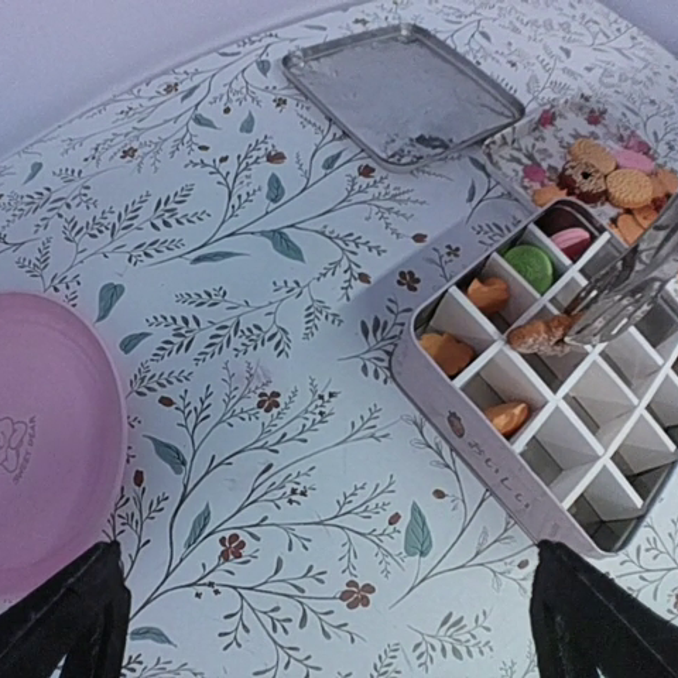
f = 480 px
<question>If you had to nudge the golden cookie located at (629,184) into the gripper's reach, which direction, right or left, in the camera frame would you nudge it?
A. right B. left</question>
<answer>B</answer>
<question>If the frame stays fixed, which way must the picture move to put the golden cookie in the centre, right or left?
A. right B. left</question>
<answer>B</answer>
